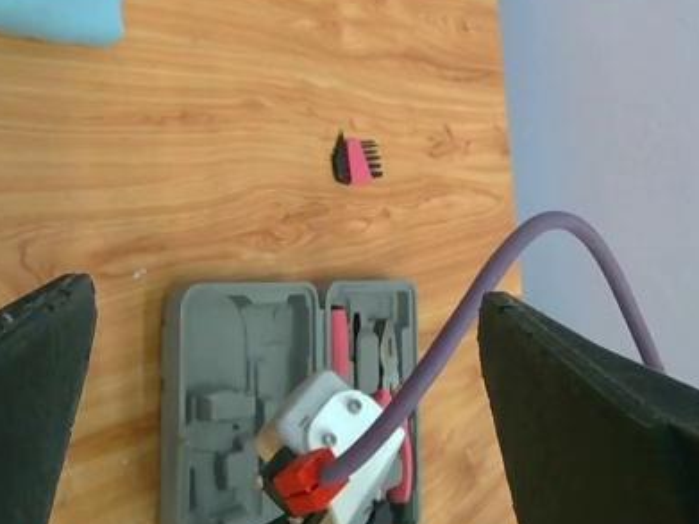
Operator: Guess how far the spot at (317, 102) is from the lens. Round it.
Robot: 52 cm
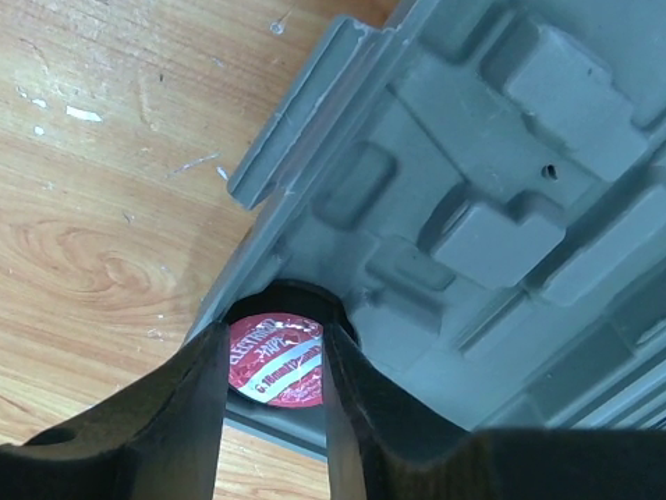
Operator: Guess how far the spot at (303, 499) is from the lens. Round it.
Robot: 24 cm
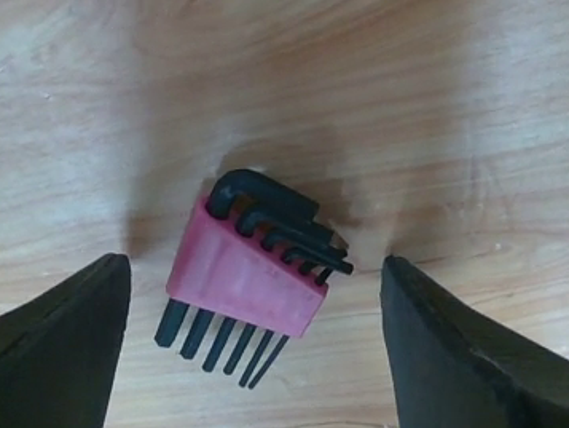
Operator: Guess how far the spot at (149, 265) is from the lens. Round it.
Robot: 16 cm
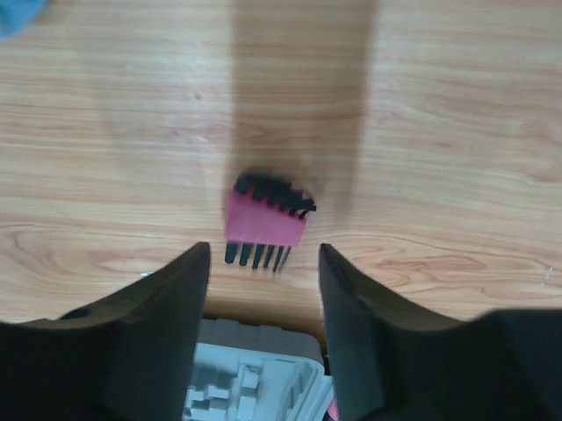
Operator: Guess how far the spot at (258, 106) is from the lens. Round it.
Robot: 13 cm
